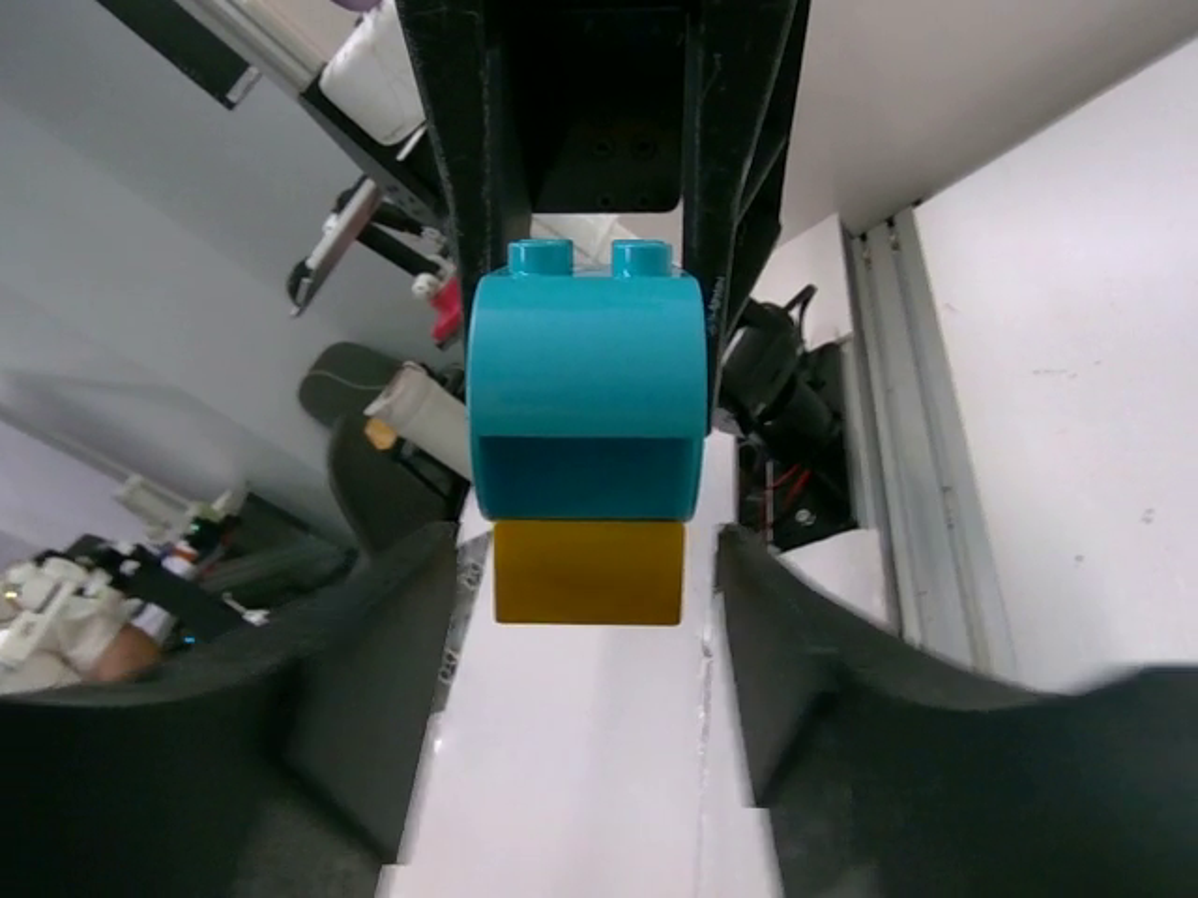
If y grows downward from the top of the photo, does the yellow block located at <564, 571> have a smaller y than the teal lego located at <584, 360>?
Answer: no
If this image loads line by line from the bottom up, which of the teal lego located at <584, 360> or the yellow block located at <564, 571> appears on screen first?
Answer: the yellow block
